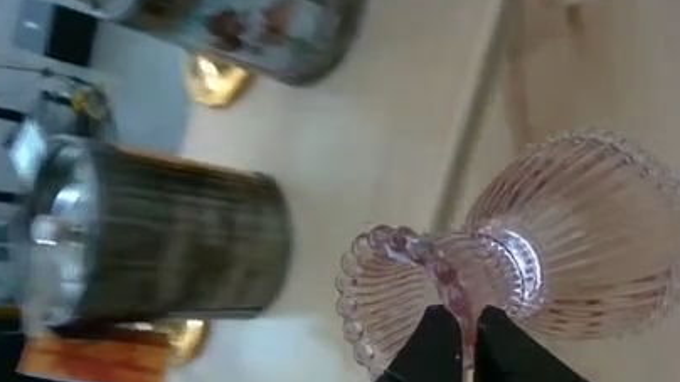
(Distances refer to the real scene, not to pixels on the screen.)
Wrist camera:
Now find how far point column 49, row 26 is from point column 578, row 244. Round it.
333 centimetres.
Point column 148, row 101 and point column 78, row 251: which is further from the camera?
Point column 148, row 101.
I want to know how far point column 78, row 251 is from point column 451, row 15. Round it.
17 centimetres.
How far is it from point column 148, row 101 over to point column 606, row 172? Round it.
270 centimetres.
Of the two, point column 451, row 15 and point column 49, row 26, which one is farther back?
Point column 49, row 26.
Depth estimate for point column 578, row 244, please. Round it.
14 centimetres.
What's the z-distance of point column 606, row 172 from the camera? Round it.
15 centimetres.
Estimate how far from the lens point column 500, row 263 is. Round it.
13 centimetres.
